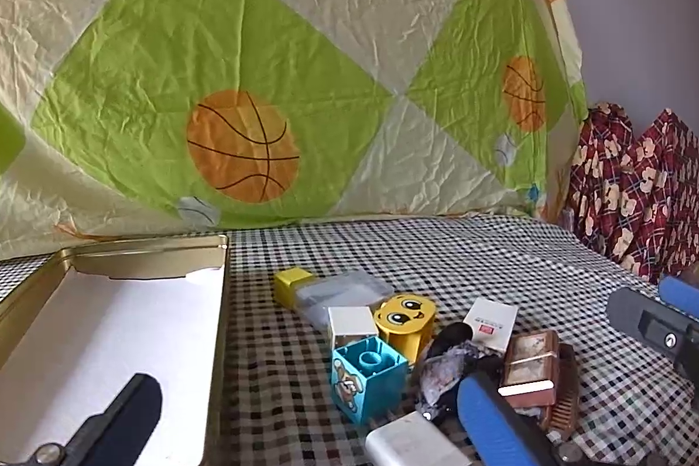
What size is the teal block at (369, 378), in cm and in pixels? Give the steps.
True size ≈ 4.6 cm
Endpoints: (355, 341), (383, 414)
Size in pixels = √((383 − 355)² + (414 − 341)²) = 78 px
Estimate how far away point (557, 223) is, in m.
0.722
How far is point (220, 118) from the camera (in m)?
0.434
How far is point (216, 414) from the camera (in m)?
0.148
